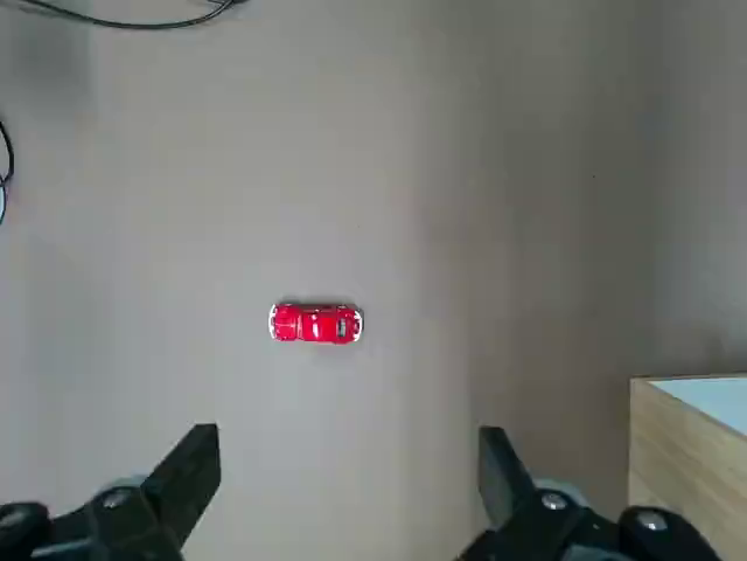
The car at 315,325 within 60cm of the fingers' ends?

yes

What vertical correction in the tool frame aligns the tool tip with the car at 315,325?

4.8cm down

